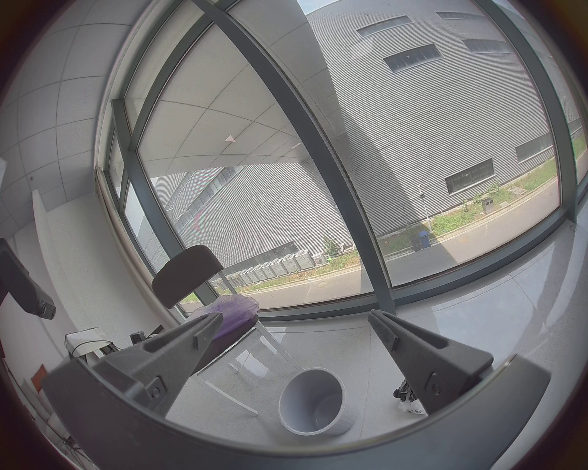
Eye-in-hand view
Query: What's the difference between how far the spot at (175, 204) is and how far the spot at (262, 216) is from the camera, in centimeters?
Result: 26.0 cm.
Query: What's the difference between how far the spot at (310, 159) is and how far the spot at (237, 323) is from the camera, in centimeters?
Result: 12.5 cm.
Query: How big is the depth gap between the spot at (319, 285) and the spot at (359, 188), in centimeters?
Result: 30.2 cm.
Query: Does the spot at (414, 130) sit beyond the 30 cm mark from the camera?
Result: Yes.
Query: Roughly how far is the spot at (310, 159) from the spot at (237, 323) in the actual scene, in centimeters?
Result: 71.7 cm.
Query: Quick check: how far is the spot at (359, 188) from the spot at (175, 204), in centimeters?
Result: 134.9 cm.
